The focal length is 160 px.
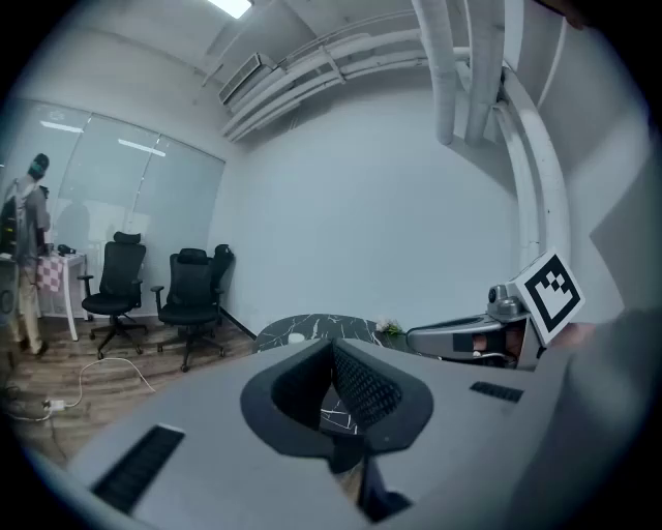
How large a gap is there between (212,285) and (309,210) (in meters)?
1.798

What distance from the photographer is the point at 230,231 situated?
231.0 centimetres

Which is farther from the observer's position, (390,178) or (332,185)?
(332,185)

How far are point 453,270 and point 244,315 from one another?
232.9 cm

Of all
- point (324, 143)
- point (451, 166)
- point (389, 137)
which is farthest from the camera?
point (324, 143)

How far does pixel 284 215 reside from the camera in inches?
63.94

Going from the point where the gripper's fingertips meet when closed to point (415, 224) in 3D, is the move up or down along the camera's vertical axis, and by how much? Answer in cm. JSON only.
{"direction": "up", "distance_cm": 32.3}

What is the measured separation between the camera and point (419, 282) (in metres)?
0.922

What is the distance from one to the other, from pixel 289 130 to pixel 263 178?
798 mm

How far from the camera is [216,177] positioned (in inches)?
82.25

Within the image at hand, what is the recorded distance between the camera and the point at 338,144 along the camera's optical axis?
1334mm

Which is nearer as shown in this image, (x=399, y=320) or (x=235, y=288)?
(x=399, y=320)

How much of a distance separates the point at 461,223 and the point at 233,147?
136.73 inches

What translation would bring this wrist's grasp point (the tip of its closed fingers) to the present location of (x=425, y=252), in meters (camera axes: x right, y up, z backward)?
(0.597, 0.132, -0.806)

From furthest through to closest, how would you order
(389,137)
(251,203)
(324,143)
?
(251,203), (324,143), (389,137)

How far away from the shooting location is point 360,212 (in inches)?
46.04

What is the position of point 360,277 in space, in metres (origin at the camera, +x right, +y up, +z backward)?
(0.213, -0.101, -1.130)

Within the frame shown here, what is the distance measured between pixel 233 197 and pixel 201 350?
8.010 feet

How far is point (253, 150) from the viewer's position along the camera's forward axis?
7.433 feet

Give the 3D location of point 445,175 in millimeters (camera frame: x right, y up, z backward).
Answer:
(794, 621, -864)

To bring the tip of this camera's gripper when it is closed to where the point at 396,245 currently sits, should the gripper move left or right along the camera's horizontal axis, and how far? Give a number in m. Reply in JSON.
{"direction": "right", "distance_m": 0.436}

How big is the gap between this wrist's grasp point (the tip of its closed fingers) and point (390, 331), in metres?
0.962

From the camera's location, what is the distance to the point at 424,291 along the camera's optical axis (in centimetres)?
90.0

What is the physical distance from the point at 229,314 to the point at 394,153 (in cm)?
296.0

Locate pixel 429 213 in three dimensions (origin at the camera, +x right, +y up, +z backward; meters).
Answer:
(0.653, 0.336, -0.914)

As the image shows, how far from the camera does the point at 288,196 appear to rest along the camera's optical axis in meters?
1.627

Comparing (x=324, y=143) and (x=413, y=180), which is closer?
(x=413, y=180)
